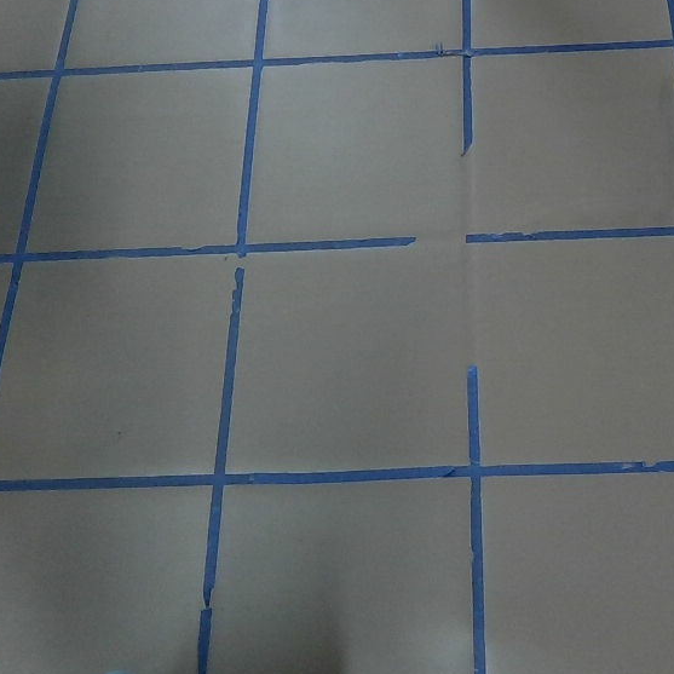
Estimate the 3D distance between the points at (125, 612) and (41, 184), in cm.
47.1
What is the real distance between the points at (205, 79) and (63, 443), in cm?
43.3
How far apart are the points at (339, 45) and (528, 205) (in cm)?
30.4
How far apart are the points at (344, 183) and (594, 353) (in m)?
0.323
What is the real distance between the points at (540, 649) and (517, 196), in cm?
43.6
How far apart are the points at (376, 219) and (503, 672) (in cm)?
45.0
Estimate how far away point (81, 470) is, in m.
0.803
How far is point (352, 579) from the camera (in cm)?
75.1
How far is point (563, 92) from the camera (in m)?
0.951
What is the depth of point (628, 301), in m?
0.845
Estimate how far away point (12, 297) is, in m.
0.886
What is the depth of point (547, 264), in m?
0.867
